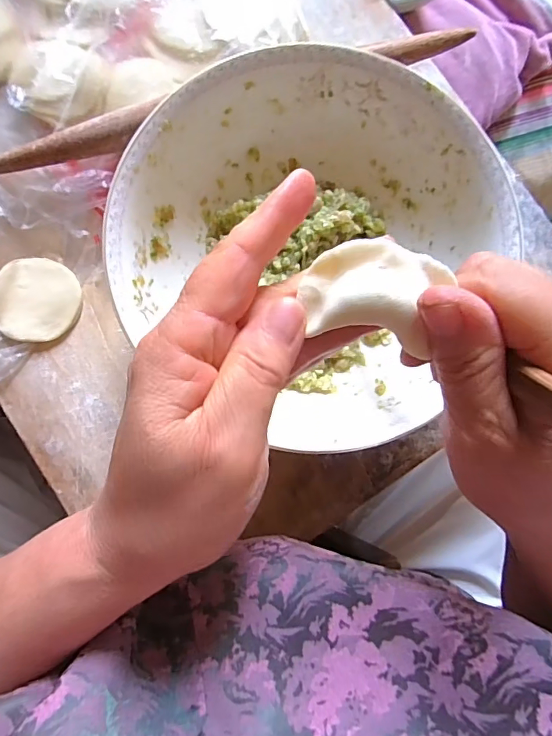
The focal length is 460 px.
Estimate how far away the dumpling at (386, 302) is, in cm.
16.1
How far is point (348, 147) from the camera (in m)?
0.244
